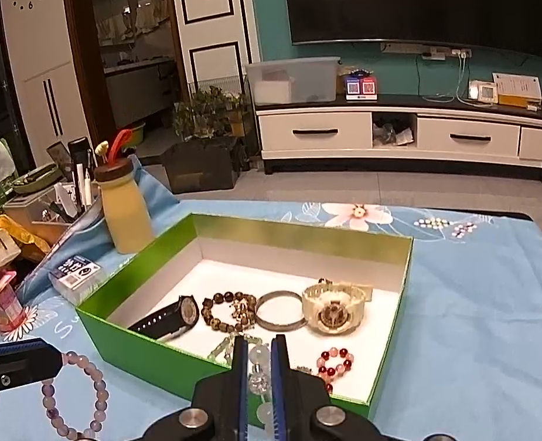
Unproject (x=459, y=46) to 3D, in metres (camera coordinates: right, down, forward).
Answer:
(1.061, -1.009, 1.678)

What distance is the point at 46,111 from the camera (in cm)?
249.9

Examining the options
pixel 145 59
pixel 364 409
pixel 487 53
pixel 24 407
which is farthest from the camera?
pixel 145 59

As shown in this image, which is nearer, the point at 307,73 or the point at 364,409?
the point at 364,409

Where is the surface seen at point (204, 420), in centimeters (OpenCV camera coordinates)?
(-1.5, 4.4, 7.1)

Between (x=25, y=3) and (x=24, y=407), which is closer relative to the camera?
(x=24, y=407)

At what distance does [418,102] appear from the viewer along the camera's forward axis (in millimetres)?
1725

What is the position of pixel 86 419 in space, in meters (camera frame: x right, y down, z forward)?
(-0.170, 0.179, 0.262)

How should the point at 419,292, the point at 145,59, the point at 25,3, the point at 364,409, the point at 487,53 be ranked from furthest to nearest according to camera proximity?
the point at 145,59 > the point at 25,3 > the point at 487,53 > the point at 419,292 > the point at 364,409

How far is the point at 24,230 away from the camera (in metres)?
0.516

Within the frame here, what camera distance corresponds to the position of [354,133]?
5.945ft

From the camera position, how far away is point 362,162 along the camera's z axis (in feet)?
6.322

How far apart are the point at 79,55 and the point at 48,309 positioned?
8.363 feet

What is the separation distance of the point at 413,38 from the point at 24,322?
6.907 feet

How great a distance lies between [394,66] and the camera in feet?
6.188

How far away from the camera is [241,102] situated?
6.691ft

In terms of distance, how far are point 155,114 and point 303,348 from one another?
12.239 ft

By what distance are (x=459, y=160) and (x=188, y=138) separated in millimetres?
1539

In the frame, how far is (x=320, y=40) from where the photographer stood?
186.7 cm

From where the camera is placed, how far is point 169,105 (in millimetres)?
3804

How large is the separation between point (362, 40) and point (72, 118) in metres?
2.198

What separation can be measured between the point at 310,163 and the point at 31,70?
95.22 inches

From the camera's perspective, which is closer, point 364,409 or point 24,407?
point 364,409
